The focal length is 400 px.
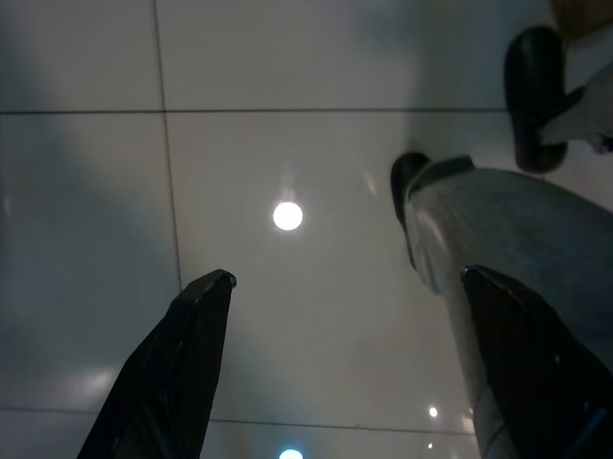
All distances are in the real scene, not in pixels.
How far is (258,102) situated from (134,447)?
55.3 cm

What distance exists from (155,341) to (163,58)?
0.58m

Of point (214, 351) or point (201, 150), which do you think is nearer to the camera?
point (214, 351)

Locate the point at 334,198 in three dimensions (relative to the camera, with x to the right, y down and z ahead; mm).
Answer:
(42, -47, 595)

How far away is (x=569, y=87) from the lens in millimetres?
527

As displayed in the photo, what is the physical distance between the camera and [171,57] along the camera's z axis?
1.854 feet

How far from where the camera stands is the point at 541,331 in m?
0.08

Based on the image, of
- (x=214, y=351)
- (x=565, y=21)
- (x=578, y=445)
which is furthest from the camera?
(x=565, y=21)

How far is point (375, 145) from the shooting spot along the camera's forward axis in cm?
57.1

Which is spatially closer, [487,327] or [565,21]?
[487,327]

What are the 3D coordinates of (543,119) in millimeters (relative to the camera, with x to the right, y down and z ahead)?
(301, -140, 501)

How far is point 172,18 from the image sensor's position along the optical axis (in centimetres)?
55.3

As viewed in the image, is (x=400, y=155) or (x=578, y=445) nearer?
(x=578, y=445)

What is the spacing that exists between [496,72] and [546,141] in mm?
116

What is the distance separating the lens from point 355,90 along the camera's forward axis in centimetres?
55.5

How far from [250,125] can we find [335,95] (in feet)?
0.42

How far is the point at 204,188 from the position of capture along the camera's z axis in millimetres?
608

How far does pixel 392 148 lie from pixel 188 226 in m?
0.33

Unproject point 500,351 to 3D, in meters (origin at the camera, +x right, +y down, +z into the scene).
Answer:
(0.044, 0.028, 0.089)

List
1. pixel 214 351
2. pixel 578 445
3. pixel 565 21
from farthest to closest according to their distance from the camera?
pixel 565 21 > pixel 214 351 > pixel 578 445

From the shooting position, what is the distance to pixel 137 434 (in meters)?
0.06

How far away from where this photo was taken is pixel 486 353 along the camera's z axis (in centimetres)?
9.6

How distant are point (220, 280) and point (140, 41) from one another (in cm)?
58.1
